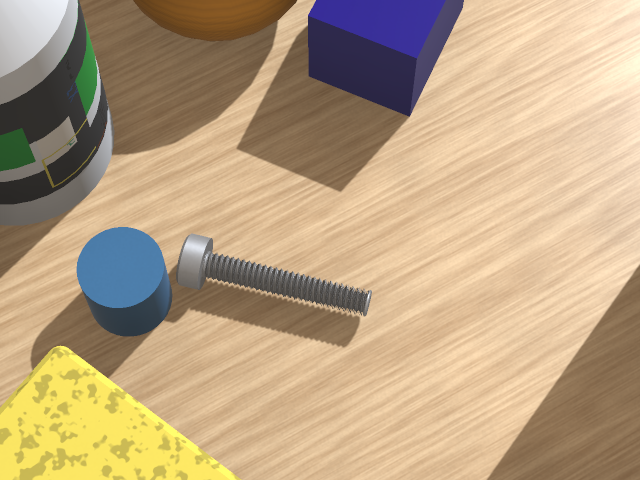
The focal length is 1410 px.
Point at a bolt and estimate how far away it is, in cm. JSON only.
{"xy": [261, 277], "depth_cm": 39.7}
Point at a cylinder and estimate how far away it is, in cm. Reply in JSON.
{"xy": [125, 281], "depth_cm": 38.3}
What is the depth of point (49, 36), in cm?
34.5
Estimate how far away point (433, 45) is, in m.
0.42
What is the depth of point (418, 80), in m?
0.42
